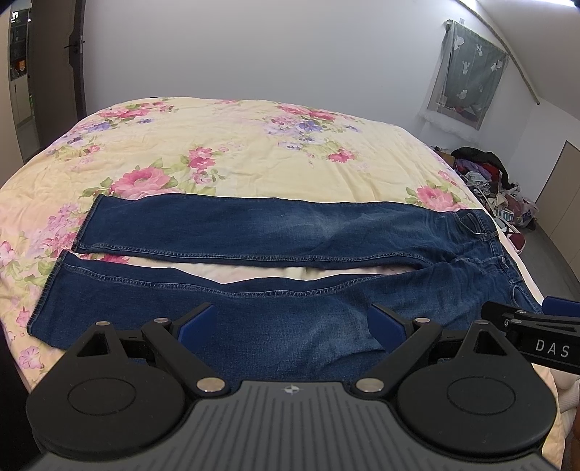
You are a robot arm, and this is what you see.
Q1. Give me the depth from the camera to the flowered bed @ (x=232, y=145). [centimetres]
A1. Roughly 76.7 centimetres

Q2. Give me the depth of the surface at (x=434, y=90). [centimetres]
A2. Roughly 212.9 centimetres

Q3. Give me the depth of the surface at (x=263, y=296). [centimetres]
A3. Roughly 39.7 centimetres

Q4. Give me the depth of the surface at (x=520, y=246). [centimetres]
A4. Roughly 168.4 centimetres

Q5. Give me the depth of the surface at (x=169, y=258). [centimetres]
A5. Roughly 41.7 centimetres

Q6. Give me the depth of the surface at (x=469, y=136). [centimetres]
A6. Roughly 245.7 centimetres

